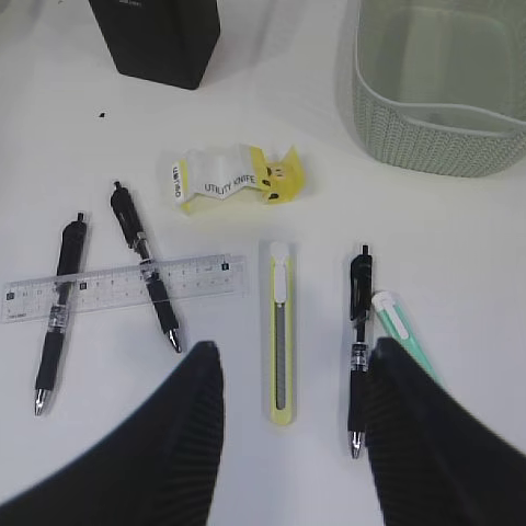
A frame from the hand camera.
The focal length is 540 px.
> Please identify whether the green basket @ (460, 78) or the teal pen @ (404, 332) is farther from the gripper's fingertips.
green basket
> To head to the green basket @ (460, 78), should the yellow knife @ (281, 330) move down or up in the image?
up
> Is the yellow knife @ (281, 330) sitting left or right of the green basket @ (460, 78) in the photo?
left
